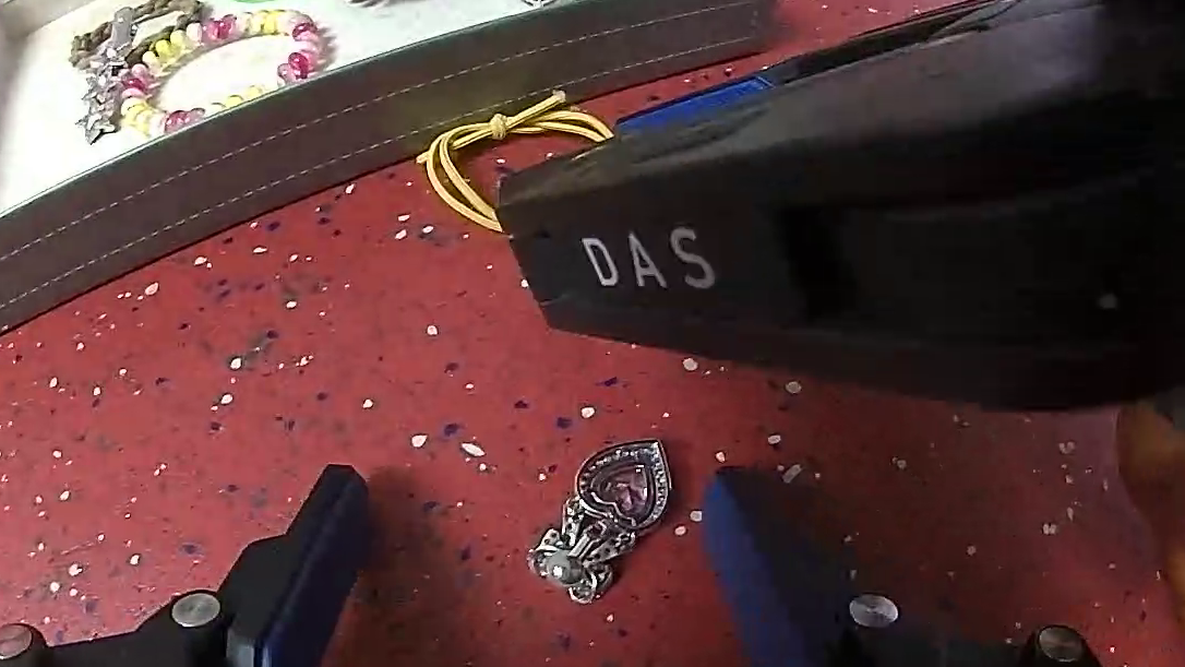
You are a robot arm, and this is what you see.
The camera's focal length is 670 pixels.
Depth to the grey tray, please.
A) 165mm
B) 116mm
A
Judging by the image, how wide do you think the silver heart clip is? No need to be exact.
16mm
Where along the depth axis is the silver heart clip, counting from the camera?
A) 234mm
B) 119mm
B
